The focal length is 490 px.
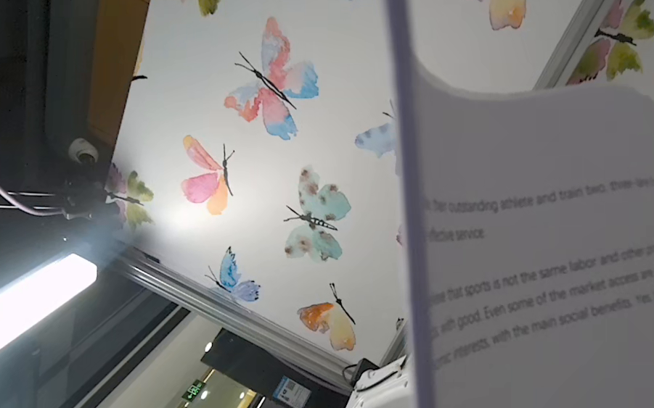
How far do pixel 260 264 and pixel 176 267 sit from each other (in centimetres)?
15.1

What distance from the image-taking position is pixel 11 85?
8.677ft

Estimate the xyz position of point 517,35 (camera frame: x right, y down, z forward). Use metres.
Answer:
(0.253, -0.205, 0.642)

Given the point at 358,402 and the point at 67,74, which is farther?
the point at 67,74

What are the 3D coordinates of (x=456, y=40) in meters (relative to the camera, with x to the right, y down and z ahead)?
(0.180, -0.203, 0.675)

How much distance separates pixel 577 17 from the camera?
57.3 centimetres

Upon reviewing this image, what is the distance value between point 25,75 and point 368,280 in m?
2.35

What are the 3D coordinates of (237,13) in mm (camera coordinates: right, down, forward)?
(-114, -242, 772)

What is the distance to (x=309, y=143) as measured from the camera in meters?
0.79

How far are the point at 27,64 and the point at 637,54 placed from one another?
2564 mm

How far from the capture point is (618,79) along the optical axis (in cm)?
61.1

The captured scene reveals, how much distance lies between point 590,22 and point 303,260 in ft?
1.75

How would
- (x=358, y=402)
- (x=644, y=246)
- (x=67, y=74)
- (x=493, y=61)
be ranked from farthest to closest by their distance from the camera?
(x=67, y=74) > (x=493, y=61) > (x=358, y=402) > (x=644, y=246)

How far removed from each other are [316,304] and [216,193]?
23.5cm

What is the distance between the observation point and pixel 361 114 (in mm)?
751

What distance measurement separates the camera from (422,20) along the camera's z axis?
68.6cm

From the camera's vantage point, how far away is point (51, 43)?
245.0 centimetres

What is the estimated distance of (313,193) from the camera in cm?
80.7

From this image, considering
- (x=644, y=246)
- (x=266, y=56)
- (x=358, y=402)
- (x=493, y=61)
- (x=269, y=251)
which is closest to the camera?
(x=644, y=246)

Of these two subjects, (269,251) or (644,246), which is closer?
(644,246)

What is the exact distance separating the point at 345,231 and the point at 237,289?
0.741 ft

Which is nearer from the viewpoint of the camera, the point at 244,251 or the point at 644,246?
the point at 644,246

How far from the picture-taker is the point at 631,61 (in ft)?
1.96
